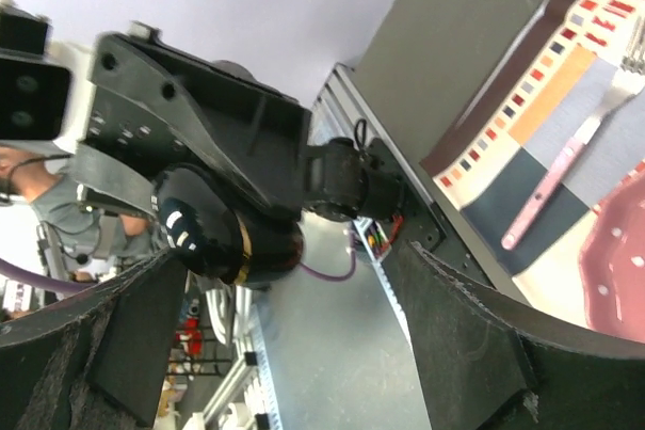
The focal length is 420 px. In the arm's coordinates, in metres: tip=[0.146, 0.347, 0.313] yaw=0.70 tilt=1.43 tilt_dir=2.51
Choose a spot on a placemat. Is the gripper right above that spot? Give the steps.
Placemat: at (489, 175)
Where the gripper would land: (293, 252)
Gap right in the image ~ -0.103 m, after correcting for the viewing angle (in raw pixels, the point is right of the landing spot)
Gap up in the image ~ 0.154 m
Image right, in the arm's axes = (cos(yaw), sin(yaw)) = (cos(0.70), sin(0.70)) = (0.765, 0.644)
Image up, in the arm's axes = (-sin(yaw), cos(yaw)) = (-0.644, 0.765)
Move = gap right * image right + gap up * image up = -0.103 * (0.765, 0.644) + 0.154 * (-0.644, 0.765) = (-0.178, 0.051) m
Goal = tip + move = (0.146, 0.347) + (-0.178, 0.051) = (-0.032, 0.398) m
Length of the move = sqrt((-0.178)**2 + 0.051**2) = 0.185 m
Lined up (within 0.02 m)? 0.185 >= 0.02, so no
